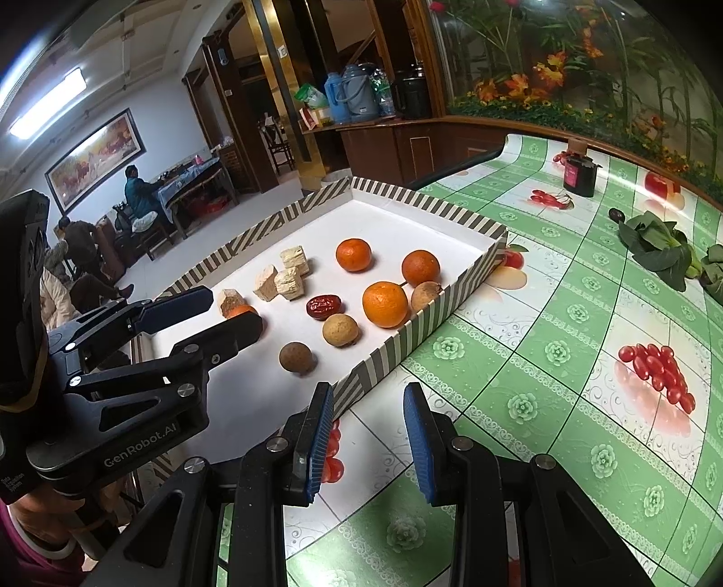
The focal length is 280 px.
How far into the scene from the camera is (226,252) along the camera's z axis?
0.275 meters

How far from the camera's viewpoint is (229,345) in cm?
12.5

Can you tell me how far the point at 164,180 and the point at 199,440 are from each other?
13.877 ft

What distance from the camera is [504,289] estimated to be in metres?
0.212

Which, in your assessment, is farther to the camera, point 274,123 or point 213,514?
point 274,123

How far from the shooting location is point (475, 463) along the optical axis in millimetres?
66

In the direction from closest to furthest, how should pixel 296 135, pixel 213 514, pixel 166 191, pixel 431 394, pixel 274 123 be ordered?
pixel 213 514
pixel 431 394
pixel 296 135
pixel 166 191
pixel 274 123

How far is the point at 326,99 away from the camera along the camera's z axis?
52.94 inches

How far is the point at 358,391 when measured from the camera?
165 millimetres

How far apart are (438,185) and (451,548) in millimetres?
421

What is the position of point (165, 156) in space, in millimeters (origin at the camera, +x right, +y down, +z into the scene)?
(-3149, -2614, 3010)

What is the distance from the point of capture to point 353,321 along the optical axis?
7.72 inches

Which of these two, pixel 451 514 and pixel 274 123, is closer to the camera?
pixel 451 514

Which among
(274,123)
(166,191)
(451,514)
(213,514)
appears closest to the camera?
(213,514)

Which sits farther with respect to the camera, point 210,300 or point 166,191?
point 166,191

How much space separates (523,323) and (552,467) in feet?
0.489

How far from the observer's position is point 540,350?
0.544 feet

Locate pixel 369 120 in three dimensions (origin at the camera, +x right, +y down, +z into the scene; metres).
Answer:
(0.034, -1.096, 1.234)

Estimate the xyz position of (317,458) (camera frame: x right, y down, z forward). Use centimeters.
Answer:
(-1.4, 4.2, 7.8)

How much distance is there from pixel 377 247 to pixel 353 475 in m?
0.210

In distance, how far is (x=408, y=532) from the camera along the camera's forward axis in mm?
111

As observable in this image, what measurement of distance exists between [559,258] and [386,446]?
238 millimetres

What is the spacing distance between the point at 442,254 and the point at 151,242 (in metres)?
4.080
